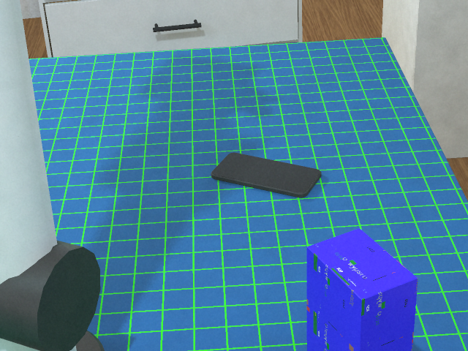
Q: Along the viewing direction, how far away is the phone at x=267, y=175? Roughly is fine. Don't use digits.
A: Four feet
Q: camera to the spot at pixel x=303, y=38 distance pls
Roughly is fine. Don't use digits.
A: Twelve feet
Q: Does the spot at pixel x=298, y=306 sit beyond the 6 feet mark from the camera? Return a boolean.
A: False
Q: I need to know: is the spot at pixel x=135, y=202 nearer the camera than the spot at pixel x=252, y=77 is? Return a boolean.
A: True
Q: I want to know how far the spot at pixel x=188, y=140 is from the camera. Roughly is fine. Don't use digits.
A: Five feet
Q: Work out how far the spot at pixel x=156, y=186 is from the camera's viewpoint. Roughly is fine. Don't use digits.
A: Four feet
